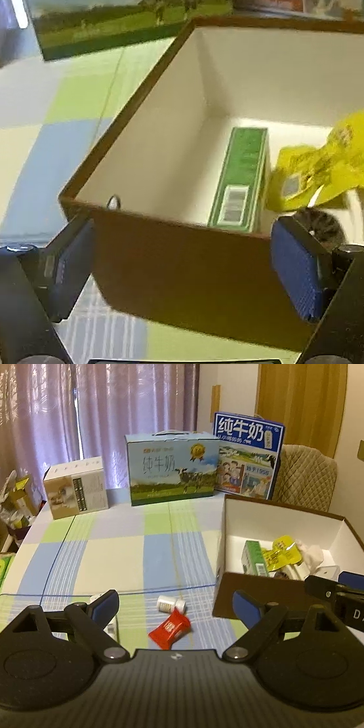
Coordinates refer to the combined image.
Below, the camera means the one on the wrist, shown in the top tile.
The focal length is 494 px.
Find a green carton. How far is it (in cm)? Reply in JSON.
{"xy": [241, 177], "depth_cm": 36.2}
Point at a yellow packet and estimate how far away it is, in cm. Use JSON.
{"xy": [330, 164], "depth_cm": 39.8}
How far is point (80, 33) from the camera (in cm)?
65.8
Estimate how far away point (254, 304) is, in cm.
27.2
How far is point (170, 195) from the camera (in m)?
0.425
